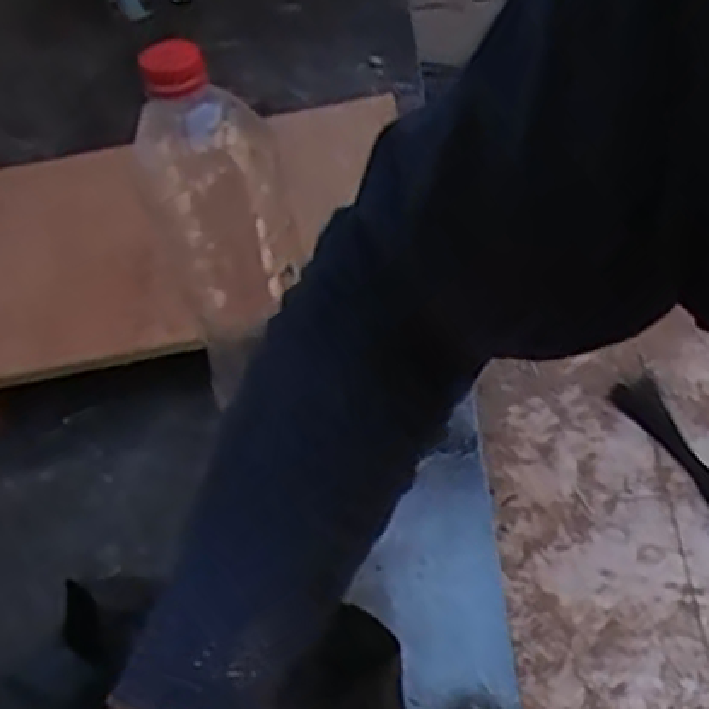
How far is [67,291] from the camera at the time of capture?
0.824 meters

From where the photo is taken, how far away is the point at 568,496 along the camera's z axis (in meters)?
1.638

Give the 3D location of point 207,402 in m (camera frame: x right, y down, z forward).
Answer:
(-0.115, 0.039, 0.788)

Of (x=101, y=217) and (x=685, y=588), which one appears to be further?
(x=685, y=588)

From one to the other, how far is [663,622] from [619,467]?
30.6 centimetres

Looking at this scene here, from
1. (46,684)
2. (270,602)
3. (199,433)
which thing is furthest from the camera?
(199,433)

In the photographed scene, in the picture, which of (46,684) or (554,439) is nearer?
(46,684)

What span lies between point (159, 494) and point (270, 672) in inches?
15.56

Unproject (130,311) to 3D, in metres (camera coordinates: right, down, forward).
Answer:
(-0.183, -0.033, 0.830)

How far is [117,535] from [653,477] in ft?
3.731

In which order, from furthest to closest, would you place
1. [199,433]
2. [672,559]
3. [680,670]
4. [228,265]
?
[672,559]
[680,670]
[199,433]
[228,265]

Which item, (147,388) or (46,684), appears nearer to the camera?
(46,684)

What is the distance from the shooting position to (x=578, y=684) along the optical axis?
4.570ft

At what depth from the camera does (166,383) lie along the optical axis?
81.6 cm

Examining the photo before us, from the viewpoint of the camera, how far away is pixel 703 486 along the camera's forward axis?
160.6 cm

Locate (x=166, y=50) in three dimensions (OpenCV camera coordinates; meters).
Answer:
(-0.093, -0.150, 0.514)

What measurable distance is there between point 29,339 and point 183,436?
0.486ft

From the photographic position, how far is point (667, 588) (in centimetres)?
148.1

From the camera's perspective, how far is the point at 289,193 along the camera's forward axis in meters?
0.554

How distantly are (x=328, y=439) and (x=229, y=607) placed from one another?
0.239 ft

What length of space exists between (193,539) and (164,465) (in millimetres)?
383

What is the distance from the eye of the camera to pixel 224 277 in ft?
2.025

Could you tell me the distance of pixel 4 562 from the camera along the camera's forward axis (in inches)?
28.77
